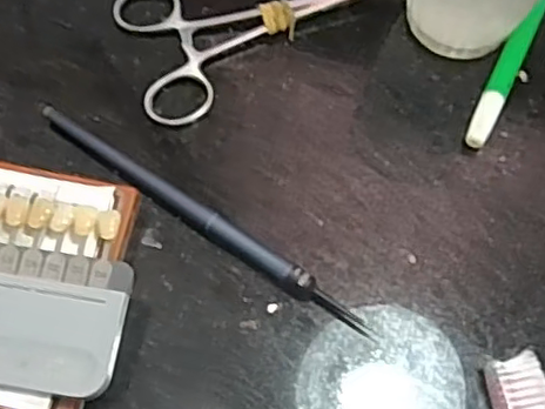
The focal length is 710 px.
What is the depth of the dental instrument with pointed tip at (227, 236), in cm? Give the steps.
Endpoints: (42, 113), (372, 334)
Physical size ≈ 15.5 cm
Apparent size = sqrt((372 - 42)^2 + (334 - 113)^2) = 397 px
Depth = focal length * physical size / apparent size = 710 * 15.5 / 397 = 27.7 cm
